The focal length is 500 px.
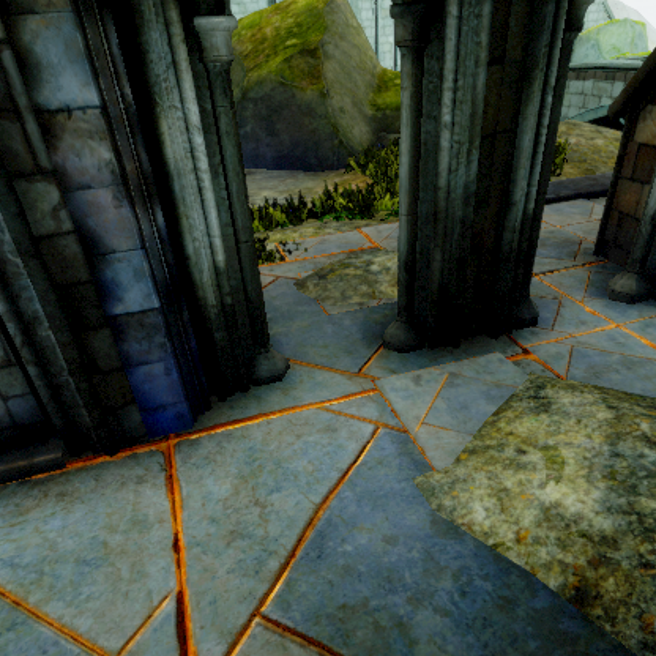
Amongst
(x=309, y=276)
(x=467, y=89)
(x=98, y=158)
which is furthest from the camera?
(x=309, y=276)

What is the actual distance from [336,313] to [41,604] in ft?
10.3

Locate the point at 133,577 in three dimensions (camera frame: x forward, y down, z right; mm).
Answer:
(2333, 1220, -947)

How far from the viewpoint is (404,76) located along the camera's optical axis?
321cm

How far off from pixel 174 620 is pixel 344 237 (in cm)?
507

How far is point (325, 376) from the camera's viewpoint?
3.77 m

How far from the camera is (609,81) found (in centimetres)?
2118

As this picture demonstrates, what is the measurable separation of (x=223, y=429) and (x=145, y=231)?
1.31 metres

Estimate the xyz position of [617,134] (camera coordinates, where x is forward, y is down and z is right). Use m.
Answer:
(10.39, -3.72, 5.69)

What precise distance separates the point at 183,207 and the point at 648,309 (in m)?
3.91

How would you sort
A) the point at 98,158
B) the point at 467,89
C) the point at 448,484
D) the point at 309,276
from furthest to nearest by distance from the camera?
the point at 309,276 > the point at 467,89 > the point at 448,484 > the point at 98,158

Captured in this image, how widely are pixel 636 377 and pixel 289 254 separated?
3834 millimetres

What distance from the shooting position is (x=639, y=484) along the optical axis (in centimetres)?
237

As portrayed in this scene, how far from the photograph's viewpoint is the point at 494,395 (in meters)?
3.43

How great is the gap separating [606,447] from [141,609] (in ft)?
8.13

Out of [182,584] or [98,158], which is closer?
[182,584]

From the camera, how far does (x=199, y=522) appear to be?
261 centimetres

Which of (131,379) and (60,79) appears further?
(131,379)

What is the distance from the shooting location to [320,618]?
6.85 ft

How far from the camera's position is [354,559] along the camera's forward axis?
7.71ft

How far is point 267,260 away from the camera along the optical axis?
6.25 m

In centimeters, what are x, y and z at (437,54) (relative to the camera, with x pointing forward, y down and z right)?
(318, -159, 65)

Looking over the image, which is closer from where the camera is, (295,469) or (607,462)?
(607,462)
